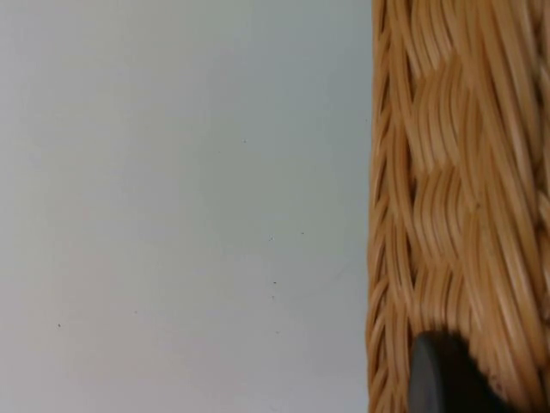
[request] how far away is the spot at (233, 90) from the camera in this shot
Use cm. Roughly is fine.
[reply] 30 centimetres.
[request] please estimate depth for the spot at (141, 170)
Use cm. Roughly is fine.
[reply] 28 centimetres.
[request] If I'm looking through this camera, how far away is the spot at (67, 198), in cm? Roughly is fine.
[reply] 26 centimetres.
[request] How far does the spot at (318, 268) lie from the point of view of this shot, in cm? Roughly is fine.
[reply] 31 centimetres.
[request] How far is the spot at (191, 27) from me, looking through this camera, in cm? Roughly is fine.
[reply] 29 centimetres.
[request] Of the spot at (528, 302) and the spot at (137, 56), which is a longer way from the camera?
[reply] The spot at (137, 56).
[request] I need the actual distance from the spot at (318, 268) to the spot at (528, 302), not the on-screen one. Use cm. Roughly is fine.
[reply] 22 centimetres.
